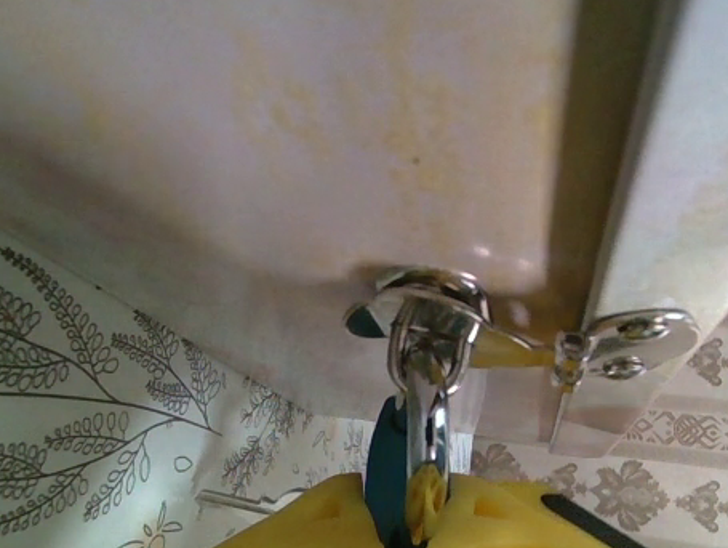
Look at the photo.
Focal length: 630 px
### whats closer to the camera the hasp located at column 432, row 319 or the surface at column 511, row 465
hasp located at column 432, row 319

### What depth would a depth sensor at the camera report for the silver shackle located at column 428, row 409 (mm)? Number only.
78

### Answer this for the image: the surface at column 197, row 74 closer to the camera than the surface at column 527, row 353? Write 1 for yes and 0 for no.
1

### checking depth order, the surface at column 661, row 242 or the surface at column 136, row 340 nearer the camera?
surface at column 661, row 242

